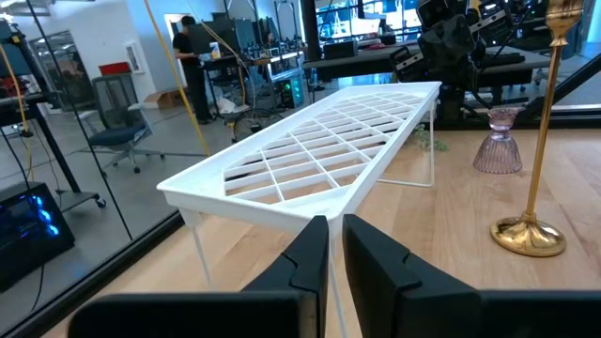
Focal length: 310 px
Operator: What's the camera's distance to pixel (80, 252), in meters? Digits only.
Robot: 2.003
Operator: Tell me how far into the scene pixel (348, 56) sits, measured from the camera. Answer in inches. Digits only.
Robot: 42.9
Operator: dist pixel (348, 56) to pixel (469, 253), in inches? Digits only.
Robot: 36.1
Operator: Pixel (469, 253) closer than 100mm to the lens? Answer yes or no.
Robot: no
